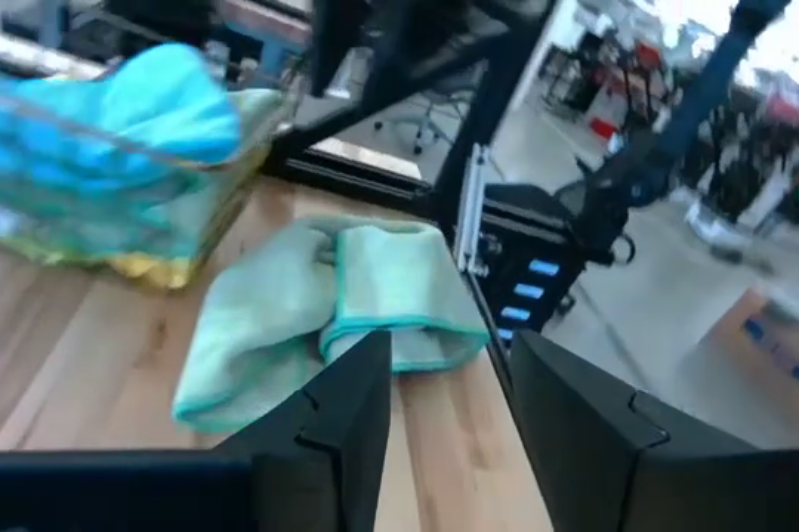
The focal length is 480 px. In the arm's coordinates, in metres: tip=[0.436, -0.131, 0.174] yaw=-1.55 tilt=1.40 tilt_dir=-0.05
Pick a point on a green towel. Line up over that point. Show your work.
Green towel: pixel (338, 296)
Where the gripper would land: below the picture
Gap right in the picture ≈ -0.017 m
Gap up in the picture ≈ 0.201 m
Picture right, in the arm's axes = (cos(yaw), sin(yaw)) = (cos(-1.55), sin(-1.55)) = (0.021, -1.000)
Picture up, in the arm's axes = (-sin(yaw), cos(yaw)) = (1.000, 0.021)
Move = gap right × picture right + gap up × picture up = -0.017 × (0.021, -1.000) + 0.201 × (1.000, 0.021) = (0.201, 0.021) m
Target = tip + move = (0.436, -0.131) + (0.201, 0.021) = (0.637, -0.110) m
Length of the move = √(0.201² + 0.021²) = 0.202 m
Lined up before the move (within 0.02 m)? 0.202 ≥ 0.02, so no
